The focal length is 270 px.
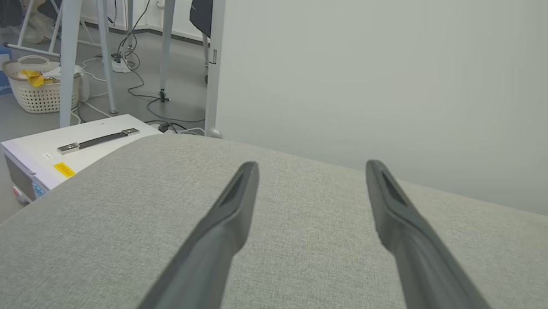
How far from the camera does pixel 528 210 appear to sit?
596 millimetres

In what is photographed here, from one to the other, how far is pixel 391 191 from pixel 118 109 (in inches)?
51.60

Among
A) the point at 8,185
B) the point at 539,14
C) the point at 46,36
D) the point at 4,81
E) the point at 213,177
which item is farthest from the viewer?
the point at 46,36

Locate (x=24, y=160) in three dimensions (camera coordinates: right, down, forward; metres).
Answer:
(-0.517, 0.013, 0.589)

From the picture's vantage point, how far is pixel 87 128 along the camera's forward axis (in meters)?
0.74

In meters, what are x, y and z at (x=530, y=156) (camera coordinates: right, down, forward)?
(0.579, 0.005, 0.545)

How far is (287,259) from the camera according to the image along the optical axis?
258mm

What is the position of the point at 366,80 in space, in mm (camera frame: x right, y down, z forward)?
(202, -161, 571)

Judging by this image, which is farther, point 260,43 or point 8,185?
point 8,185

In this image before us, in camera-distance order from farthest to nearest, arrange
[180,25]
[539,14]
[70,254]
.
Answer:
[180,25] > [539,14] > [70,254]

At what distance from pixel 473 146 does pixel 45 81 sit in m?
1.34

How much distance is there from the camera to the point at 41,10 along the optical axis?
167.8cm

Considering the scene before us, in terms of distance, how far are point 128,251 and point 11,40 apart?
2049mm

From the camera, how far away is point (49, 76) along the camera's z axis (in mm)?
1004

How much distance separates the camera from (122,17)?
211.7cm

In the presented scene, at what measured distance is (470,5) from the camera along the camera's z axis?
1.516 feet

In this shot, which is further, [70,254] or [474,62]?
[474,62]

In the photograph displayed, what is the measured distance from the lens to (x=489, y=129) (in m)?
0.55

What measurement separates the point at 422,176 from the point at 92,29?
2494 millimetres

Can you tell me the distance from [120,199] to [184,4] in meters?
2.45

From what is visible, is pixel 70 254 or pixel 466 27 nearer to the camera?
pixel 70 254

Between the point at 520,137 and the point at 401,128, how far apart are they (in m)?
0.26

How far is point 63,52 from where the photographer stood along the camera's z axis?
0.82 meters
